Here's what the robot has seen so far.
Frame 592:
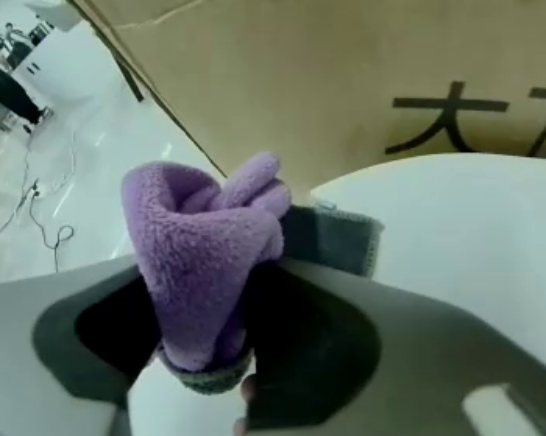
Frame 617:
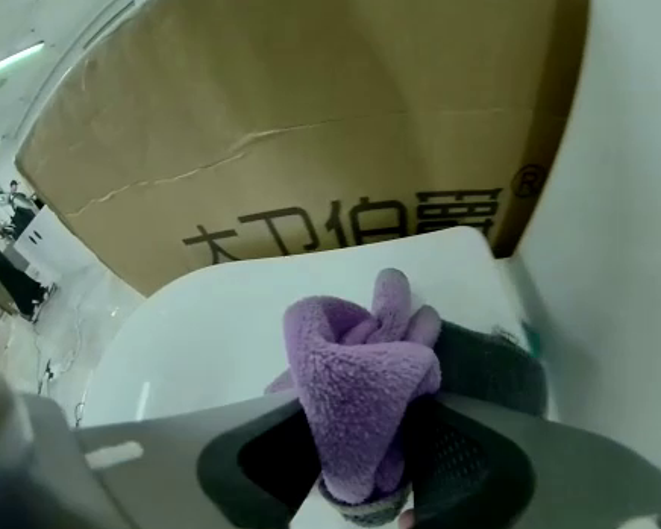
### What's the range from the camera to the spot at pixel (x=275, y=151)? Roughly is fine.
The spot at pixel (x=275, y=151) sits about 7 in away.

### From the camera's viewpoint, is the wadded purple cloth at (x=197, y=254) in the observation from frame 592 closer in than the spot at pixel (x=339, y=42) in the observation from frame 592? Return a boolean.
True

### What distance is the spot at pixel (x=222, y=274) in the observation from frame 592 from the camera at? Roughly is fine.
The depth is 3 in.

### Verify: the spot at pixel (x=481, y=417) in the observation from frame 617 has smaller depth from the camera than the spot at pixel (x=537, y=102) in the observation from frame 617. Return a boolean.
True

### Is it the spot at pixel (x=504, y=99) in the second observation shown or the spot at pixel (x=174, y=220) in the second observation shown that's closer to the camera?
The spot at pixel (x=504, y=99) in the second observation shown is closer.

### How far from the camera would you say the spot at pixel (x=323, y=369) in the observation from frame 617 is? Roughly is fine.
Around 3 in.

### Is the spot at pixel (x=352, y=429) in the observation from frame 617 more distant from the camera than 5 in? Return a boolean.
False

